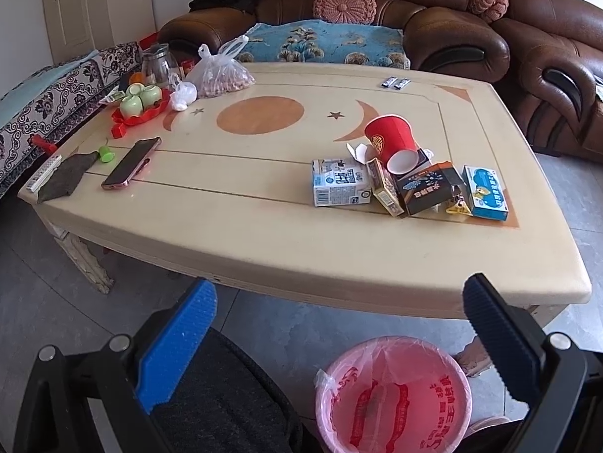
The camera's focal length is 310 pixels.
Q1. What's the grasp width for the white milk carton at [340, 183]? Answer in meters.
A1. It's about 0.083 m across.

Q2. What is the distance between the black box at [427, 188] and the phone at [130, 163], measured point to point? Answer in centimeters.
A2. approx 56.6 cm

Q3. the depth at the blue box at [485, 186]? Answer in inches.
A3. I'd say 18.2 in.

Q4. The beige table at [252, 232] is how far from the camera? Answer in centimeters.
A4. About 41.8 cm.

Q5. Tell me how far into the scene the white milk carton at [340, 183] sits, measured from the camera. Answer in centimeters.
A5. Roughly 43.2 cm from the viewpoint.

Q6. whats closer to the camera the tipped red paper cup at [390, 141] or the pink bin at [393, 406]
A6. The tipped red paper cup, I think.

